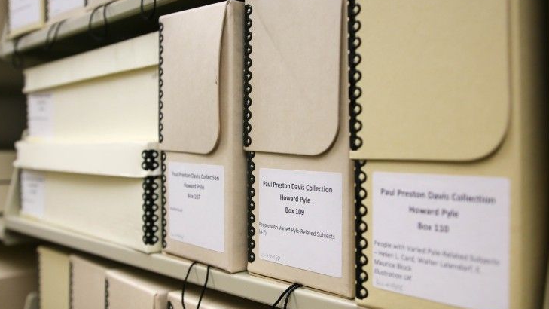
farther object (the cream colored box at pixel (300, 135) | the white paper label at pixel (443, 238)) = The cream colored box.
the white paper label at pixel (443, 238)_width = 10.0 cm.
3D dist the white paper label at pixel (443, 238) to the box flap at pixel (296, 65) = 19.1 cm.
the black elastic cord at pixel (285, 307) → the cream colored box at pixel (300, 135) length = 14.7 cm.
